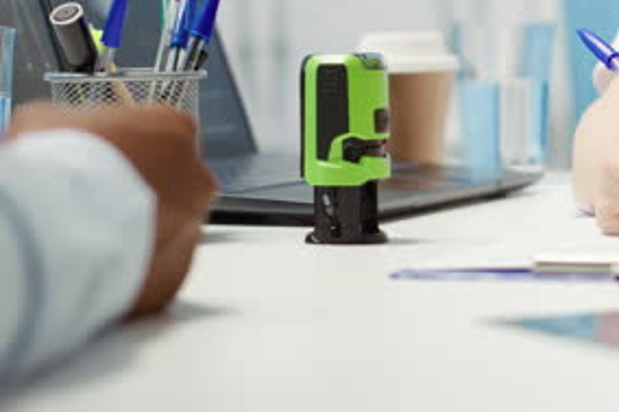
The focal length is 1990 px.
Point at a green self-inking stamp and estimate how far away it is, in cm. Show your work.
Pixel: (345, 144)
Opposite edges: (343, 55), (347, 243)
Apparent size = √((347 - 343)² + (243 - 55)²) = 188 px
Real size ≈ 9.0 cm
Distance from the camera = focal length · real size / apparent size = 1990 · 9.0 / 188 = 95.3 cm
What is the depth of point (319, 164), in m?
0.950
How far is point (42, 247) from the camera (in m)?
0.685
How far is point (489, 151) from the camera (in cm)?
123.9
